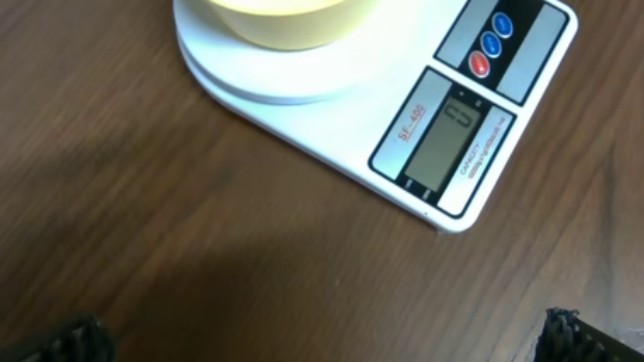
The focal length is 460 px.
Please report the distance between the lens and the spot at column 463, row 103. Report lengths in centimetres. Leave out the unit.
24.4
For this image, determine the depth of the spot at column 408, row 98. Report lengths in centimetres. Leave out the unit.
24.4
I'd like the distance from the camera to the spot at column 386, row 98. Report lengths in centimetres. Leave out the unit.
24.5
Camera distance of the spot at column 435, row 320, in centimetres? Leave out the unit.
22.8
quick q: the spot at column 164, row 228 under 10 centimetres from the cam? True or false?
False.
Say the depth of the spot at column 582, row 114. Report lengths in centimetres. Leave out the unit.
25.5
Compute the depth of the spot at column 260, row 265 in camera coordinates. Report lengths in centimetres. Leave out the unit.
24.6
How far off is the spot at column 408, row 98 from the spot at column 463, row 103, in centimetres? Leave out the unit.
3.0
